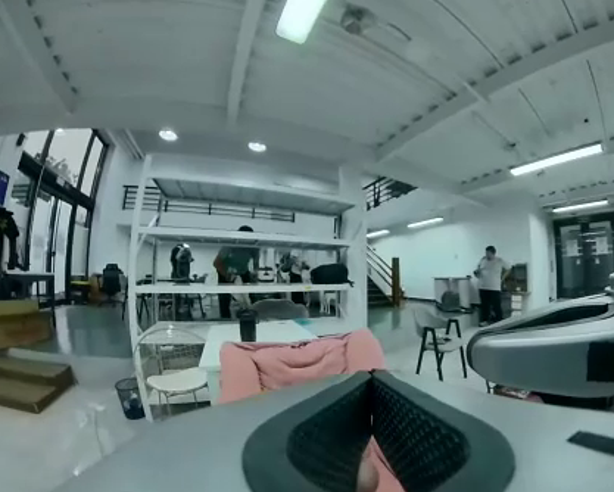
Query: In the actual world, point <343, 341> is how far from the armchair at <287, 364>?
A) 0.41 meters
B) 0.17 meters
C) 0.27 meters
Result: C
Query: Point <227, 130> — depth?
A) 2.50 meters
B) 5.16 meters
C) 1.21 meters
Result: A
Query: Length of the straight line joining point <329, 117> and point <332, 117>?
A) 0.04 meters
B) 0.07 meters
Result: A
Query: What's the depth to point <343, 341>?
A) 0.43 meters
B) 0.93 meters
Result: B
